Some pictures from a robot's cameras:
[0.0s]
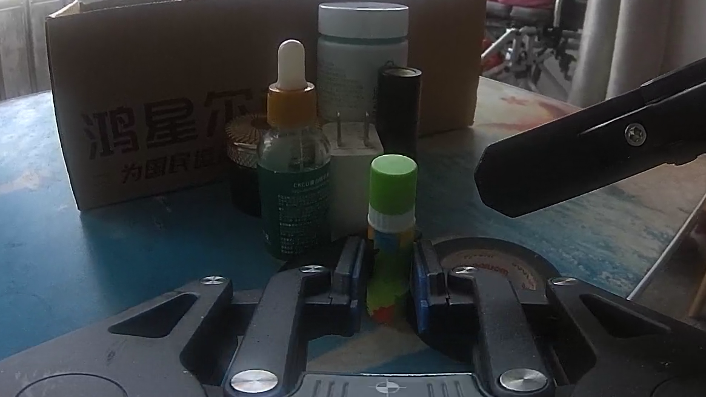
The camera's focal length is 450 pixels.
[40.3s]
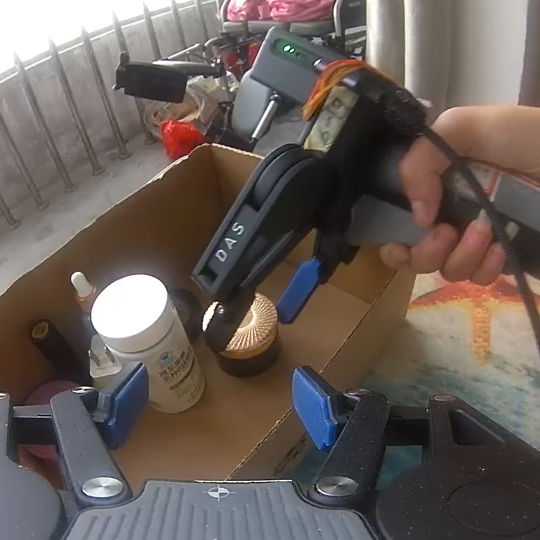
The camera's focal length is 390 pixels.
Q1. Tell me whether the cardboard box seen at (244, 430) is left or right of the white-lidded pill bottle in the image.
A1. right

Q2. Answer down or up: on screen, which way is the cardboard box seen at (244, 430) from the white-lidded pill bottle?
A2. down

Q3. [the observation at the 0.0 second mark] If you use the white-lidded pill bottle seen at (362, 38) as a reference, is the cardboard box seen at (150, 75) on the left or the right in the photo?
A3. left

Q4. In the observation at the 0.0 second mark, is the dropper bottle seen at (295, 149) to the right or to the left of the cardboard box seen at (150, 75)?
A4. right

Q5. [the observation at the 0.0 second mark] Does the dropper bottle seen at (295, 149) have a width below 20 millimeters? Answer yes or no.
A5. no

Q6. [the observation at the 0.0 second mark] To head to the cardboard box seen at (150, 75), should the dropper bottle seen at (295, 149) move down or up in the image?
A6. up

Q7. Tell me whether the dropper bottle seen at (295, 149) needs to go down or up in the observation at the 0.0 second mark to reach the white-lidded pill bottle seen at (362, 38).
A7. up

